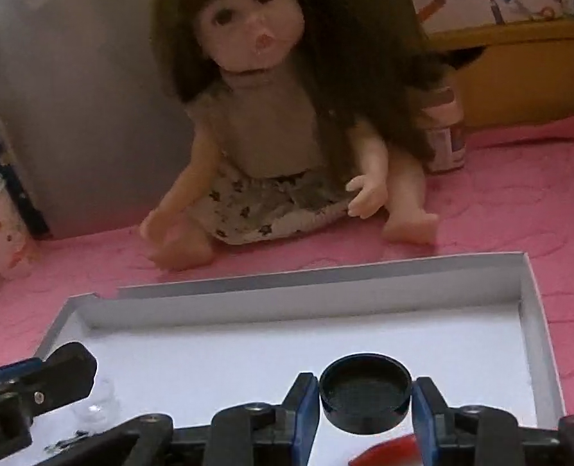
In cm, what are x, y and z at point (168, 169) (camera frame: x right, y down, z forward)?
(-11.3, -6.0, 44.3)

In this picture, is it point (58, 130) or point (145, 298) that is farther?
point (58, 130)

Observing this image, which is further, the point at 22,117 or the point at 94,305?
the point at 22,117

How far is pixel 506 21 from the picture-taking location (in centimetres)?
31.9

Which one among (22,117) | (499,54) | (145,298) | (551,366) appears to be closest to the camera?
(551,366)

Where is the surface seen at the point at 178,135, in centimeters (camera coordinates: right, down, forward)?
(-10.0, -8.9, 42.5)

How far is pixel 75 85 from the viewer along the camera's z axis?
16.74 inches

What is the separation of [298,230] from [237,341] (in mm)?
94

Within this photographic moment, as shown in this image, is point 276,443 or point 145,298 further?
point 145,298

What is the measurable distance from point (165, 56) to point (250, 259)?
0.155 meters

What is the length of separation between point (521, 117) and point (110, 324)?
0.353 meters

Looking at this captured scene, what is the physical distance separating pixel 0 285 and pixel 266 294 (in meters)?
0.379

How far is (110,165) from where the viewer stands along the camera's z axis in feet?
1.502

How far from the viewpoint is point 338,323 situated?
26.1 centimetres

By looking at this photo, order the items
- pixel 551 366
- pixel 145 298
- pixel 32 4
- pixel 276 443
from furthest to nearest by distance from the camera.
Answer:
pixel 32 4, pixel 145 298, pixel 551 366, pixel 276 443

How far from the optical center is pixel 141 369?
0.939ft

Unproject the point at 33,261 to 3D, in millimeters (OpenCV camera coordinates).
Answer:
(-283, 26, 477)

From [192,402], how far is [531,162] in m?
0.288

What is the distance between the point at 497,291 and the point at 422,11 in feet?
0.739

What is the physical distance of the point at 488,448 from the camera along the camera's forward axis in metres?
0.073

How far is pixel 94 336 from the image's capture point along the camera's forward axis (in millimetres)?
328

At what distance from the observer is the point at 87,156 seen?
45.9cm

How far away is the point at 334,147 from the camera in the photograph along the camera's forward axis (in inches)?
12.26
